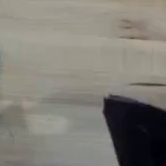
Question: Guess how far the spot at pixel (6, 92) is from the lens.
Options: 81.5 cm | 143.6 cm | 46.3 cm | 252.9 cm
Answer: 46.3 cm

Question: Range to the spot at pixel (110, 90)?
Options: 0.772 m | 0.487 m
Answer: 0.487 m

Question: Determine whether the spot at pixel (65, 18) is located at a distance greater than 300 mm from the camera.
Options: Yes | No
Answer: Yes

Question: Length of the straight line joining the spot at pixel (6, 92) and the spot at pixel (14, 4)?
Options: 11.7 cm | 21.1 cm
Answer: 11.7 cm

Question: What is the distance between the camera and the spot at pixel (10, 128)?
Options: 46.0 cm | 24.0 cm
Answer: 46.0 cm

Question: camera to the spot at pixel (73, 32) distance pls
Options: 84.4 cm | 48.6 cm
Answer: 48.6 cm

